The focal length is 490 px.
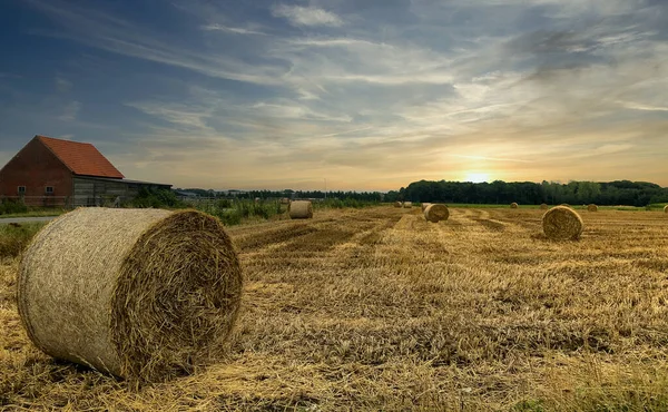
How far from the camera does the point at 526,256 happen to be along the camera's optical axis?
13742mm

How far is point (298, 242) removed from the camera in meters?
17.0

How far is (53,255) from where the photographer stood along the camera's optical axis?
542 centimetres

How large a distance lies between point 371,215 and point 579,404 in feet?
114

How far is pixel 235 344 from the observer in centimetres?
612

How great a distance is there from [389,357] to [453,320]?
185 cm

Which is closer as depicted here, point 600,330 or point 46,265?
point 46,265

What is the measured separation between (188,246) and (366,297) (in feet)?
12.0

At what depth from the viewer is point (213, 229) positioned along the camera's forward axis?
6.23 m

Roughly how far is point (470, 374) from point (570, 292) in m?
4.96

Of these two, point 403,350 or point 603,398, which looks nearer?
point 603,398

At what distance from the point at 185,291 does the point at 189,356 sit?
762 mm

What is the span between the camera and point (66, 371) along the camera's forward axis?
17.4 feet

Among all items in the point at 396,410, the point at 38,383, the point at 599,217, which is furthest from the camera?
the point at 599,217

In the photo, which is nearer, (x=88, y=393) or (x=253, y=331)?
(x=88, y=393)

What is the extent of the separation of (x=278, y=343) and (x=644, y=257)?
40.5 ft

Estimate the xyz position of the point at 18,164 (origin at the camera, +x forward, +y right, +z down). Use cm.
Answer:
(3916, -2532, -335)

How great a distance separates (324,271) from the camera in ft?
36.5

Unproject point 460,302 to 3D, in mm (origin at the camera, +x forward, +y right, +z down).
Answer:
(8203, 2124, 1619)

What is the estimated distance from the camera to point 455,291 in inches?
356

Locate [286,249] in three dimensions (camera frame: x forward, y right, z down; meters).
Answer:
(14.94, -1.45, 1.35)

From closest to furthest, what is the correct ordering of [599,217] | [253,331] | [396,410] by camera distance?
[396,410]
[253,331]
[599,217]

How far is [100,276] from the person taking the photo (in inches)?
198
